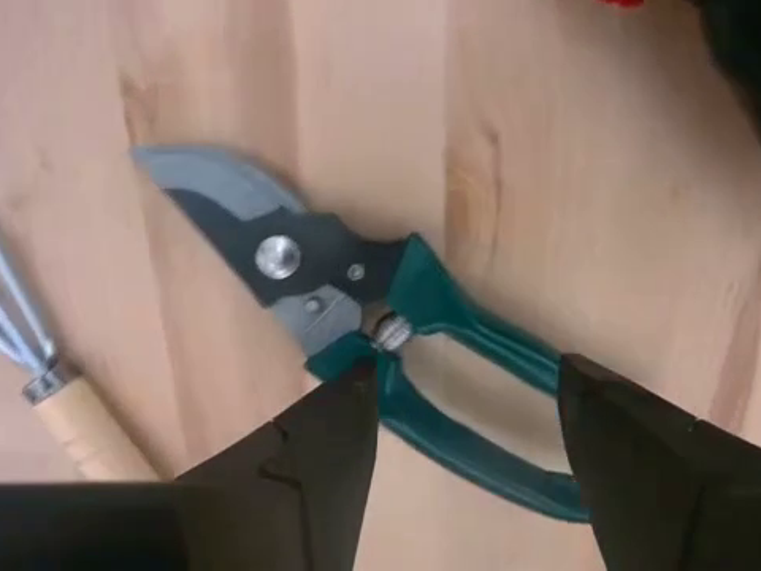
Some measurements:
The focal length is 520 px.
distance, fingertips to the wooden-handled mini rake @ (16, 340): 6.2 in.
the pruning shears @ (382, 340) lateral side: Left.
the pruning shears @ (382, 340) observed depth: 5.7 in.
